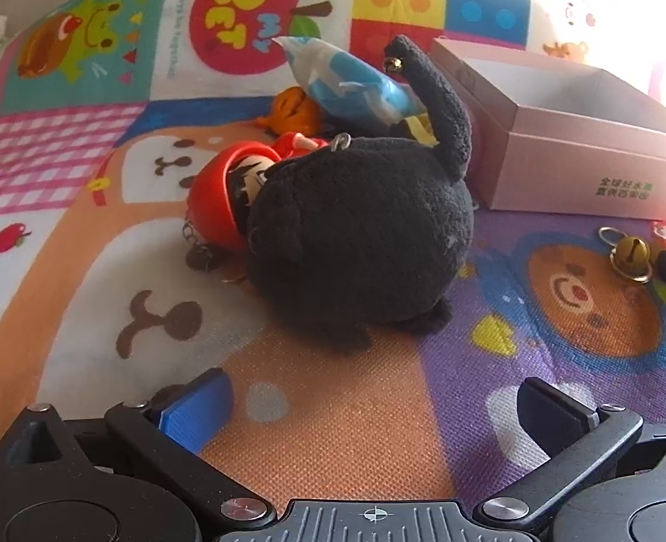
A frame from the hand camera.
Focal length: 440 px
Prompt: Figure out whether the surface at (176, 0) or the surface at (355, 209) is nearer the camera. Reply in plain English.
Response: Of the surface at (355, 209) and the surface at (176, 0), nearest the camera position is the surface at (355, 209).

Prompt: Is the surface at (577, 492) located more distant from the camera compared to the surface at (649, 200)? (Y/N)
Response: N

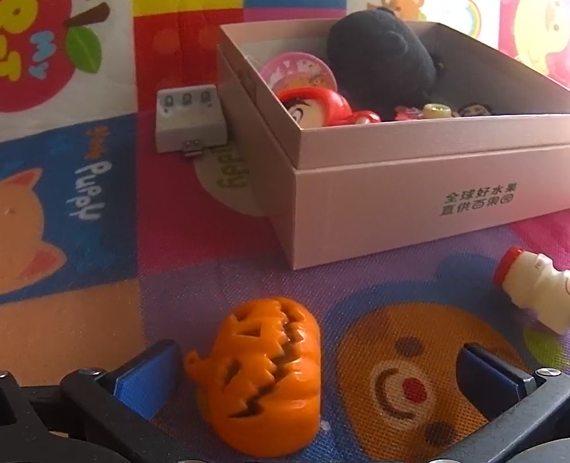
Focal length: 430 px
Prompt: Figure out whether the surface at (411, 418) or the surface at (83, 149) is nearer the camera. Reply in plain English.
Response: Of the surface at (83, 149) and the surface at (411, 418), nearest the camera position is the surface at (411, 418).

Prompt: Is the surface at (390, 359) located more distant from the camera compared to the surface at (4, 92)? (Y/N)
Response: N

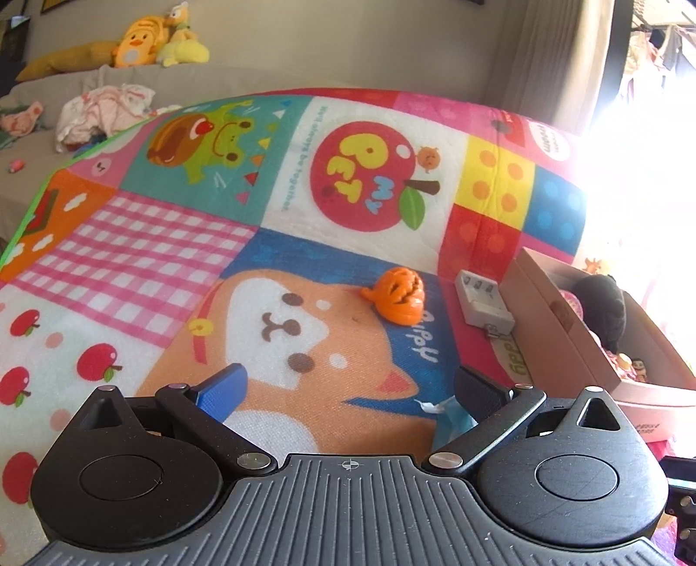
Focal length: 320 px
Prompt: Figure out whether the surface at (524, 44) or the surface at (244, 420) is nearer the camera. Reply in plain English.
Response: Of the surface at (244, 420) and the surface at (524, 44), nearest the camera position is the surface at (244, 420).

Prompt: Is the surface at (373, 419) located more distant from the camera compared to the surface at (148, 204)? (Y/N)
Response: N

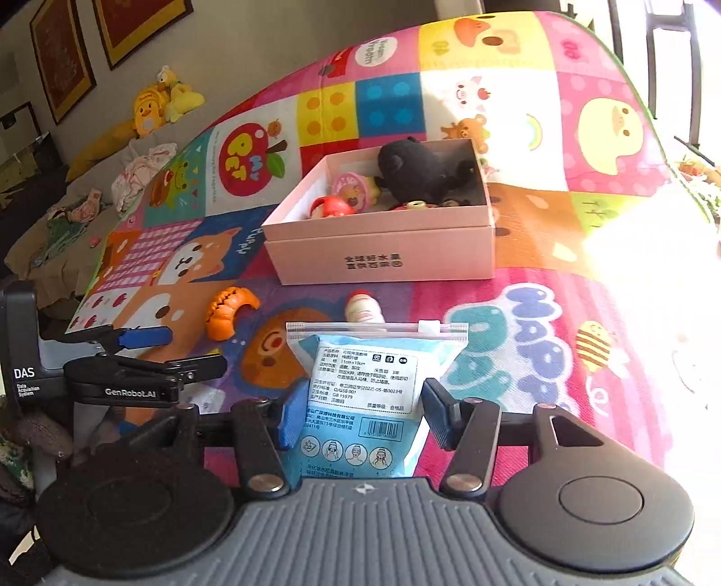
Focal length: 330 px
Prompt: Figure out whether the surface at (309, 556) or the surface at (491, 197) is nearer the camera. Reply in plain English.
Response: Of the surface at (491, 197) and the surface at (309, 556), nearest the camera position is the surface at (309, 556).

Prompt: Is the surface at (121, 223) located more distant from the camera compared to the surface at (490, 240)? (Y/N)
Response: Y

